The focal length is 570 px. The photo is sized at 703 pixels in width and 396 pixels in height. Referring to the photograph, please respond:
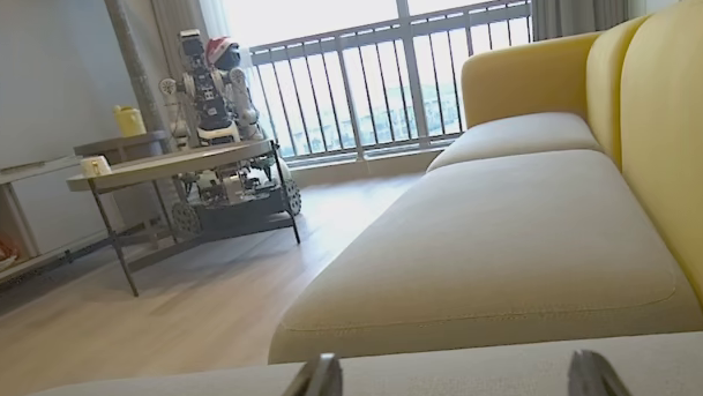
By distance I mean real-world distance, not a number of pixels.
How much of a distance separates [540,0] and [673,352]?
3.276 meters

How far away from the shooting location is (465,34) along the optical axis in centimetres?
358.6

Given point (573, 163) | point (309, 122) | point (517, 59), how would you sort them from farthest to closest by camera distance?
point (309, 122), point (517, 59), point (573, 163)

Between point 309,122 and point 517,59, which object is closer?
point 517,59

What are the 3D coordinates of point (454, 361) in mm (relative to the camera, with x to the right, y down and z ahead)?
(84, 136, 456)

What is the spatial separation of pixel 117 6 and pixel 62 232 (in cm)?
130.3

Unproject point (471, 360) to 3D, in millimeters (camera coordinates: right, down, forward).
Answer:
(98, 134, 452)

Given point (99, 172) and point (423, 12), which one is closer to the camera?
point (99, 172)

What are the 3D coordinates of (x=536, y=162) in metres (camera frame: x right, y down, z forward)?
(0.455, -0.091, 1.382)

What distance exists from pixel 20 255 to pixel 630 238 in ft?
7.851

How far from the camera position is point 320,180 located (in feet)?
12.946

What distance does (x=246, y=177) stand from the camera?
3174 millimetres

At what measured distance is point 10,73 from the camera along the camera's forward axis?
9.338ft

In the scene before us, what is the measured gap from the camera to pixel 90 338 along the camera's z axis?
188.2 centimetres

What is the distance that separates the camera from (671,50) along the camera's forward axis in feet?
2.756

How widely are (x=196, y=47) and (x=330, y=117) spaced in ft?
4.045

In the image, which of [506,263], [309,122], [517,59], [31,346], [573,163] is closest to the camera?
[506,263]

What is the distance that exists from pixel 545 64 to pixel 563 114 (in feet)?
1.249

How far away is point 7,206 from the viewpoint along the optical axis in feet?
7.873

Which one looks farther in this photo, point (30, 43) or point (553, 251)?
point (30, 43)

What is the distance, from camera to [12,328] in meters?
2.157

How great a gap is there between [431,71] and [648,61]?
8.982 feet

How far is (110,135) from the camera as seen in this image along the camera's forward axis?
330.4 cm
